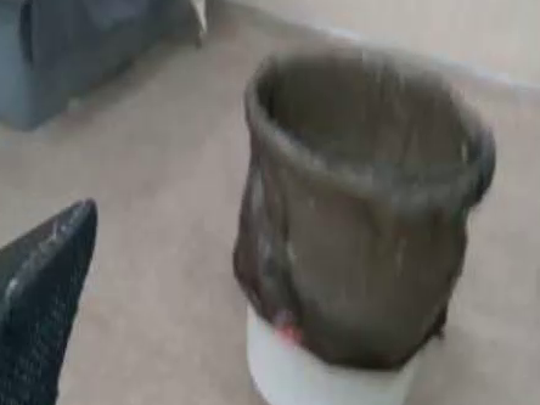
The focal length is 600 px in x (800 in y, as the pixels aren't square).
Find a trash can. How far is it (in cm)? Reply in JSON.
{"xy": [321, 208], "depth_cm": 49.6}
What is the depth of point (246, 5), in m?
1.528
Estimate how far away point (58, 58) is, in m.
0.921
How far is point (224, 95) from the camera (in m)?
1.156
